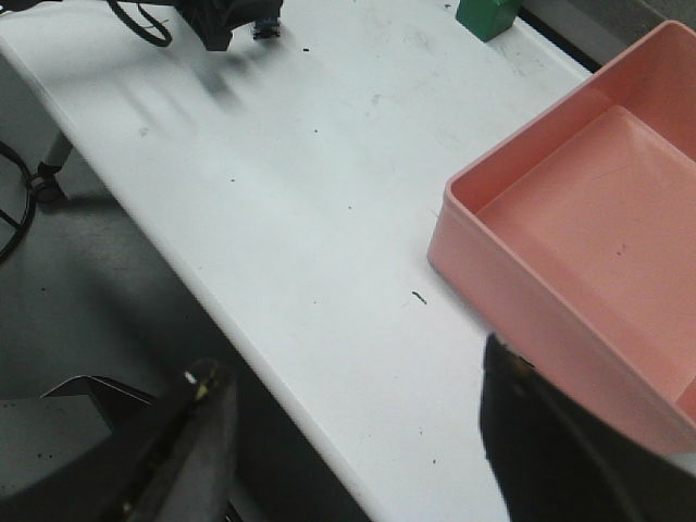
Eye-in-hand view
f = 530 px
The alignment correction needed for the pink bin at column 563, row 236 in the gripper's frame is 19.0 cm to the right and 8.8 cm down.
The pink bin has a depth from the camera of 48.0 cm.
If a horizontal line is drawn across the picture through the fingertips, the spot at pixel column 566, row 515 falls below it.
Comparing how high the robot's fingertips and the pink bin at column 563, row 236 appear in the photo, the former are lower.
